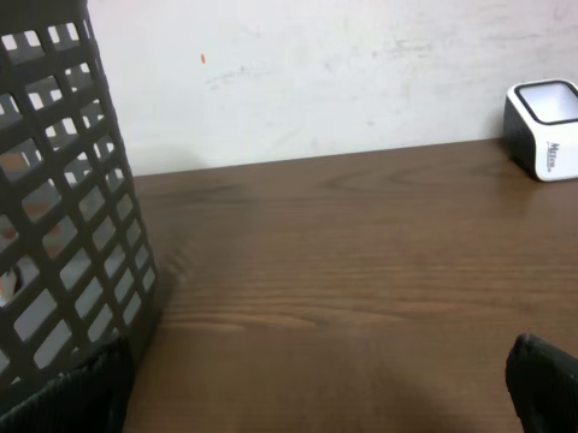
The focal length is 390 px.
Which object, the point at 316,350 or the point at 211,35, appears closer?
the point at 316,350

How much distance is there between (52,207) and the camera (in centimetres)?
21.6

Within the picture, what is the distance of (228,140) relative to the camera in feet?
2.049

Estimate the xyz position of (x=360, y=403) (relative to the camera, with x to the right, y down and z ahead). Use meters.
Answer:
(0.048, 0.124, 0.254)

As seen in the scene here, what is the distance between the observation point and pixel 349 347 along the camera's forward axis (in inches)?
11.60

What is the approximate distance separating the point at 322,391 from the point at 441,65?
18.19 inches

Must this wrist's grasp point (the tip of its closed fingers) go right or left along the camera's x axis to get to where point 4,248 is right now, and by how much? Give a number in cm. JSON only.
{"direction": "left", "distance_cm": 13.7}

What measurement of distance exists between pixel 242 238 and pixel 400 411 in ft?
0.855

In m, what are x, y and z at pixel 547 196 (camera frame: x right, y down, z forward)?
(0.287, -0.022, 0.412)

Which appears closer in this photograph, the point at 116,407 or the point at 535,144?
the point at 116,407

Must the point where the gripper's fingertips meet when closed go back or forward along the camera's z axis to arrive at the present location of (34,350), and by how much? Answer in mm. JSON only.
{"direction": "forward", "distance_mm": 107}

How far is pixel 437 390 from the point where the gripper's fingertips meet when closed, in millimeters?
199

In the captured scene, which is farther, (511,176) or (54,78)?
(511,176)

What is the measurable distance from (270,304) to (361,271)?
0.298 ft

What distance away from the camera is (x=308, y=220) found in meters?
0.459

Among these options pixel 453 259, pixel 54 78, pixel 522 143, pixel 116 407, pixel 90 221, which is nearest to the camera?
pixel 116 407

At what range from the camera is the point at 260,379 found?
286 millimetres

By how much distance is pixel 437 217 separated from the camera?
1.368 ft

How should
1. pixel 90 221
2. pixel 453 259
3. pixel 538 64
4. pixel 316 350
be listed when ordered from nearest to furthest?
pixel 90 221 → pixel 316 350 → pixel 453 259 → pixel 538 64

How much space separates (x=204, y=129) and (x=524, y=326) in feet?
1.668

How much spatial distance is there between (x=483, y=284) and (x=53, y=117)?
0.331 meters

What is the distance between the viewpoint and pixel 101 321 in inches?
10.19

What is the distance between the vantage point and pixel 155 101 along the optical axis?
60.6cm

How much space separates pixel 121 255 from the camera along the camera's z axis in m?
0.295

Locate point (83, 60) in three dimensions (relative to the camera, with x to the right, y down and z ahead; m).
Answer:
(-0.128, -0.098, 0.253)

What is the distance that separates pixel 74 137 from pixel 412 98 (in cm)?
45.7

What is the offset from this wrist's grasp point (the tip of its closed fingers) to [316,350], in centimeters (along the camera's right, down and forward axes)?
(1.5, 6.9, 20.4)
